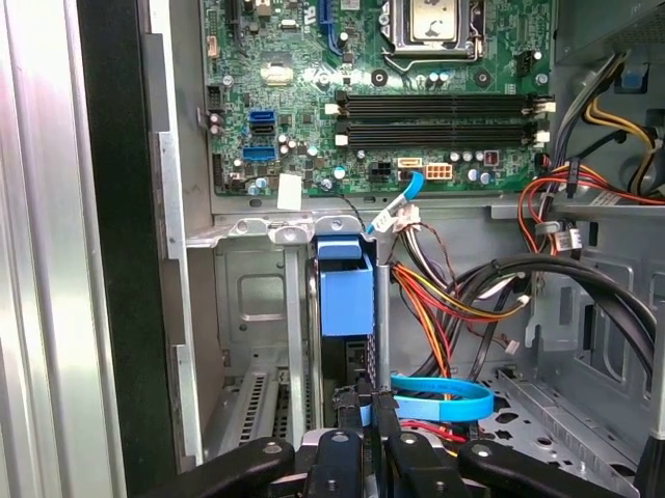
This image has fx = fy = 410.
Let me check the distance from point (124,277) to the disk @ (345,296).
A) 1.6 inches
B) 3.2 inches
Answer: B)
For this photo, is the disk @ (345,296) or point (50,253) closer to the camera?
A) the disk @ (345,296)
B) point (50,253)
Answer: A)
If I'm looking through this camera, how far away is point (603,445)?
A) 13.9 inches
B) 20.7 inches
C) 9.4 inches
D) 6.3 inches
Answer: C)
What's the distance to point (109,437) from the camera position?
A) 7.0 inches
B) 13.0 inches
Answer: B)
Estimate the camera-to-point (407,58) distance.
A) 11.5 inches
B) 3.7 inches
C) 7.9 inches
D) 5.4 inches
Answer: A)
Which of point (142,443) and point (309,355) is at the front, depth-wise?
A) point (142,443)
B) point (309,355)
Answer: A)
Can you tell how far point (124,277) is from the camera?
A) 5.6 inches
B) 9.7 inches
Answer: A)
